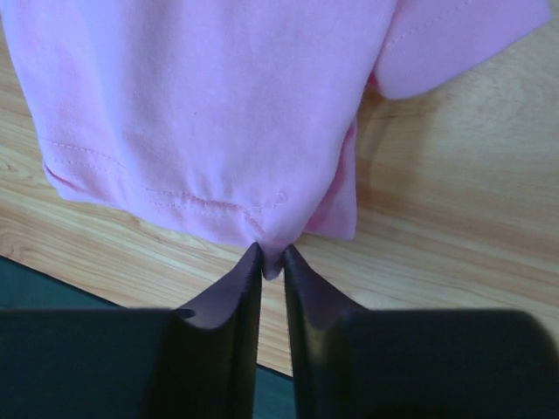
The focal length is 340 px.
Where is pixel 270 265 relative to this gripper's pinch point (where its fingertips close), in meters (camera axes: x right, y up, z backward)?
(-0.001, -0.004, 0.005)

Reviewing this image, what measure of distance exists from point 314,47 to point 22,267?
0.831 ft

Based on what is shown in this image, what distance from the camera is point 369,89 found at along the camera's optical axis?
0.113 meters

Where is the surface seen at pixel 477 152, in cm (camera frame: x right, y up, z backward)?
(6.7, 1.8, -11.1)

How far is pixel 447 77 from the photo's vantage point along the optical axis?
9.9 cm

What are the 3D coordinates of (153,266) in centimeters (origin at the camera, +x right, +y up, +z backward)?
(-6.9, -3.3, -19.1)

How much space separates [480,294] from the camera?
5.20 inches

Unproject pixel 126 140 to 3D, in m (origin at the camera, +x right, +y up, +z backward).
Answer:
(-0.056, 0.025, -0.126)

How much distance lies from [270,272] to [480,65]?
106 millimetres

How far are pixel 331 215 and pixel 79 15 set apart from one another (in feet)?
0.367

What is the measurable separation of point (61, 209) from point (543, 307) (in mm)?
240

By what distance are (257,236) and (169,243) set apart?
0.064m

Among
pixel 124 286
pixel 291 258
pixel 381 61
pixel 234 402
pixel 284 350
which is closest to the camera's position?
pixel 234 402

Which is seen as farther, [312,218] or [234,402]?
[312,218]

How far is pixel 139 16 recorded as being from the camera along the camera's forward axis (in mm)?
103

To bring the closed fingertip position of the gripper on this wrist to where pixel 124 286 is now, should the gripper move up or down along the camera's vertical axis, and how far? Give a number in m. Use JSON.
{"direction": "down", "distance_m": 0.029}

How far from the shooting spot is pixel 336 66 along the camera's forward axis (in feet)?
0.329

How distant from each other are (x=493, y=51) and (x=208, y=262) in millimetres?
144

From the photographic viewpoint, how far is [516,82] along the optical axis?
3.89 inches

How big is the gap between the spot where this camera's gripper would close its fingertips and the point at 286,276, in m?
0.024

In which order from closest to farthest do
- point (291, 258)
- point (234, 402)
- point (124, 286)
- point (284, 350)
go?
point (234, 402)
point (291, 258)
point (284, 350)
point (124, 286)

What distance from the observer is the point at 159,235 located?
17.8 cm

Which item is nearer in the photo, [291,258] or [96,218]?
[291,258]

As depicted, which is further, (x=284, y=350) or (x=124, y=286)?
(x=124, y=286)

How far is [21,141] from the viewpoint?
182 mm

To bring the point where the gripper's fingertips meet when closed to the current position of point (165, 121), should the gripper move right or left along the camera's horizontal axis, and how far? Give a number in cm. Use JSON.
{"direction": "left", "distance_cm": 3.9}

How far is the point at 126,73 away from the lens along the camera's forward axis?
113 millimetres
